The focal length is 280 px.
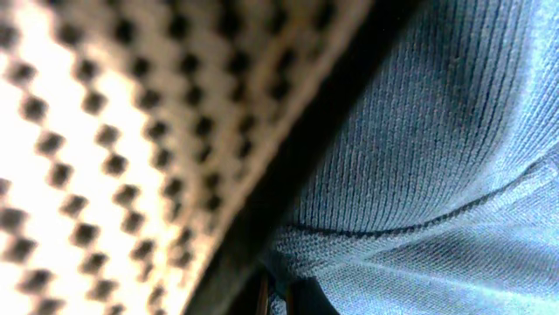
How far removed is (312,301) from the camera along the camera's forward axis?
61mm

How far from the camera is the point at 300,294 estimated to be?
6.2 cm

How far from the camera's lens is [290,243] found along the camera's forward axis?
0.099 meters
